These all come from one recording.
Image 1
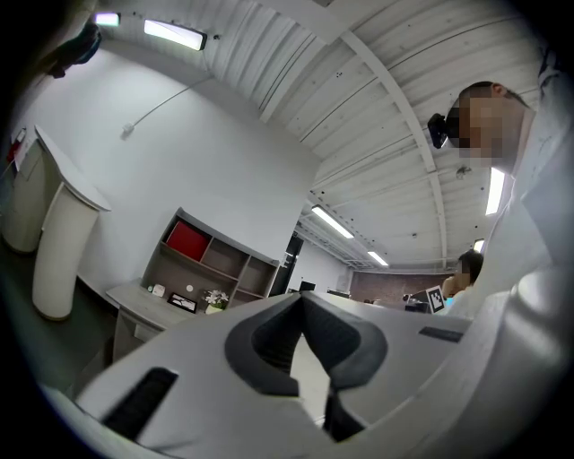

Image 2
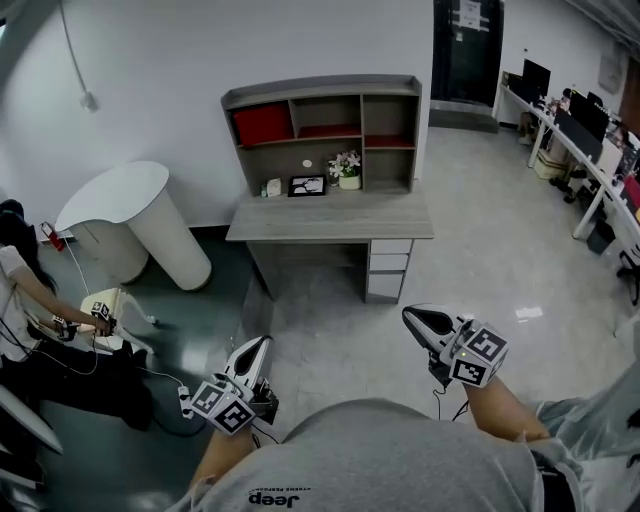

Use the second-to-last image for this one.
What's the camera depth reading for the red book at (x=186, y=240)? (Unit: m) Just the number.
0.76
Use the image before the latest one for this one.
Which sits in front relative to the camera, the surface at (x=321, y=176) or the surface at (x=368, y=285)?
surface at (x=321, y=176)
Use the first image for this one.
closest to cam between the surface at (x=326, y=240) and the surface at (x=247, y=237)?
surface at (x=247, y=237)
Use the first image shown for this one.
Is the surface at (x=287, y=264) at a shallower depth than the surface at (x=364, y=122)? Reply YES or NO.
NO
